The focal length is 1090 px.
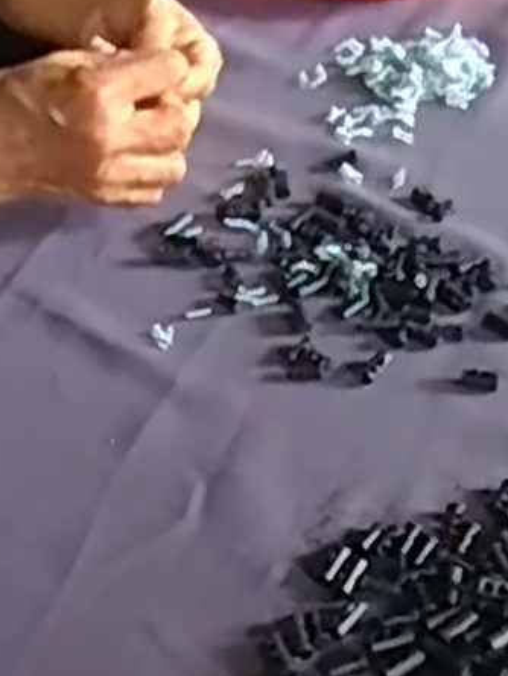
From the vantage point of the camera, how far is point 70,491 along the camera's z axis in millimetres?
498

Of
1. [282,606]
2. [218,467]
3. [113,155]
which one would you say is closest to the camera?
[282,606]

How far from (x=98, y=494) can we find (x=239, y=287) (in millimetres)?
155

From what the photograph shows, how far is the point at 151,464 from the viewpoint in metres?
0.510

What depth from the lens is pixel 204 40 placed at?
70.7cm

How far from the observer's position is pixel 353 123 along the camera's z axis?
2.333 ft

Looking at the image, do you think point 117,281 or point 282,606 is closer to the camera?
point 282,606

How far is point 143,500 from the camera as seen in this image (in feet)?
1.616

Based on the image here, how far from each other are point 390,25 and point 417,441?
0.406 m

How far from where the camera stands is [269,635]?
0.430 m

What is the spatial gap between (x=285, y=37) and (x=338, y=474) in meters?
0.413

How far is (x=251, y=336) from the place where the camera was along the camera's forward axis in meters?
0.570

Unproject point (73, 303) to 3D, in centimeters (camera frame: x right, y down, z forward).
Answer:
(-9.8, -1.9, 60.0)

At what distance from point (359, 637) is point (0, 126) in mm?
336

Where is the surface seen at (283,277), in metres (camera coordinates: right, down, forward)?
(0.016, -0.032, 0.601)

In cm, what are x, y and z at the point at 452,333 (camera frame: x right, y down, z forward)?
(10.0, -0.2, 56.0)

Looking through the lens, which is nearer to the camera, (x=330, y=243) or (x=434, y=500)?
(x=434, y=500)

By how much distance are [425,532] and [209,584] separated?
96mm

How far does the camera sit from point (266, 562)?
460 mm

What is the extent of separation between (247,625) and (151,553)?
0.190 feet

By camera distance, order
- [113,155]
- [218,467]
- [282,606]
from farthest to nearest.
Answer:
[113,155] → [218,467] → [282,606]

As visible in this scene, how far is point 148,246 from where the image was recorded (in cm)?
63.5
